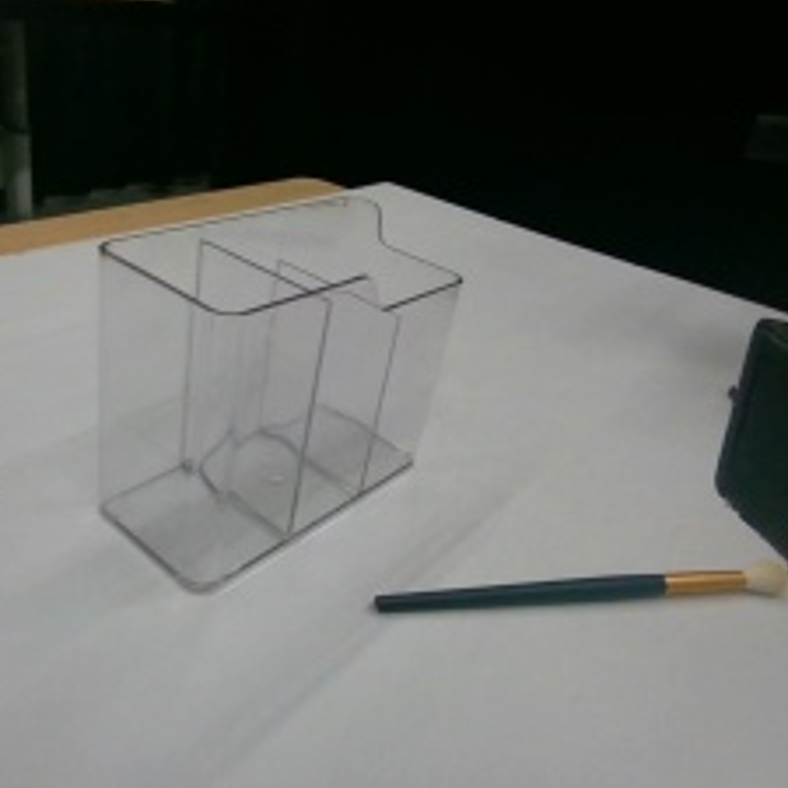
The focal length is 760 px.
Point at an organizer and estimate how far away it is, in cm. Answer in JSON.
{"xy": [278, 404], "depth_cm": 23.1}
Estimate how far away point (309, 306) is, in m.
0.222
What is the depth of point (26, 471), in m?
0.294
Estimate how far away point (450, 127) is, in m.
1.160
